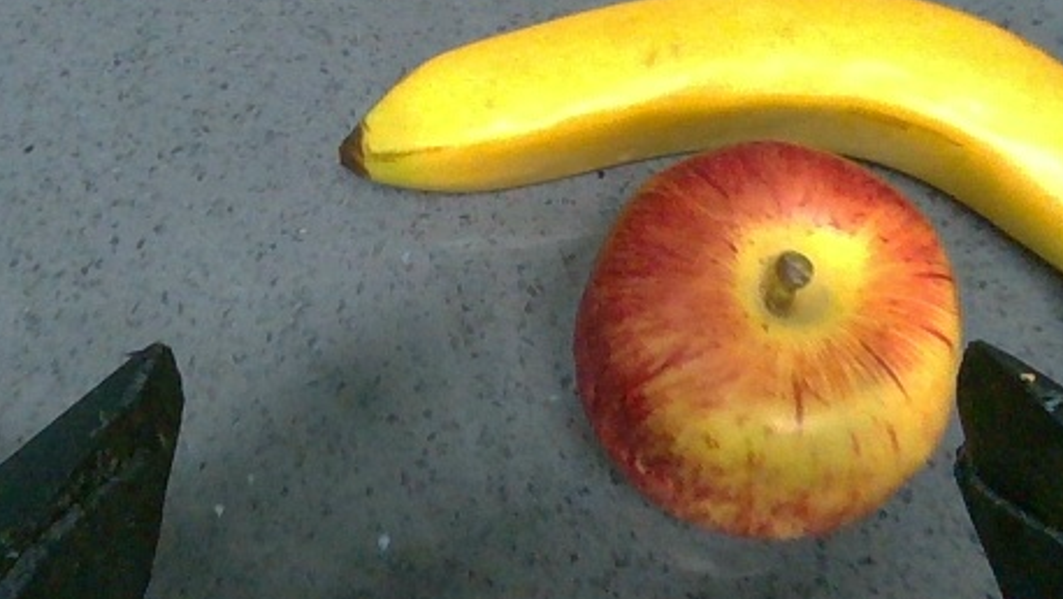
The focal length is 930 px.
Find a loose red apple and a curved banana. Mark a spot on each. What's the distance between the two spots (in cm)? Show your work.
Loose red apple: at (764, 335), depth ≈ 15.3 cm
Curved banana: at (771, 91), depth ≈ 21.4 cm
Difference across the image ≈ 5.0 cm
Depth difference = 21.4 - 15.3 = 6.1 cm
Straight-line distance = √(difference across the image² + depth difference²) = √(5.0² + 6.1²) = 7.9 cm
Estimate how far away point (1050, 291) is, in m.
0.217
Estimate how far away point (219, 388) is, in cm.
21.8
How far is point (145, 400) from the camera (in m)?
0.090
